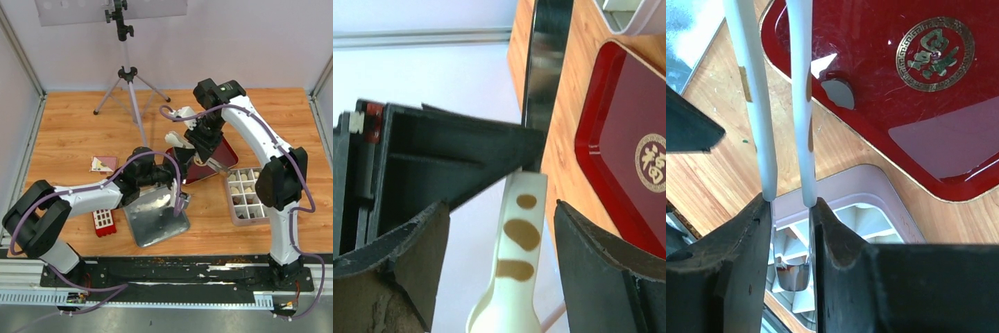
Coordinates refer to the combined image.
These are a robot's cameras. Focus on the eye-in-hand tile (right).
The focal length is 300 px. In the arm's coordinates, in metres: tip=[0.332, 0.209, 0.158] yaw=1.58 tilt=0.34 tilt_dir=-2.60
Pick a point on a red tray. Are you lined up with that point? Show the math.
Red tray: at (997, 104)
Going straight down, the gripper lands at: (821, 106)
Error right in the image ≈ 0.139 m
Error up in the image ≈ 0.006 m
Image right, in the arm's axes = (cos(yaw), sin(yaw)) = (cos(1.58), sin(1.58)) = (-0.009, 1.000)
Image up, in the arm's axes = (-sin(yaw), cos(yaw)) = (-1.000, -0.009)
Move = error right * image right + error up * image up = 0.139 * (-0.009, 1.000) + 0.006 * (-1.000, -0.009) = (-0.007, 0.139) m
Goal = tip + move = (0.332, 0.209) + (-0.007, 0.139) = (0.325, 0.348) m
Distance to move = sqrt((-0.007)^2 + 0.139^2) = 0.139 m
Lined up (within 0.02 m)? 0.139 >= 0.02, so no
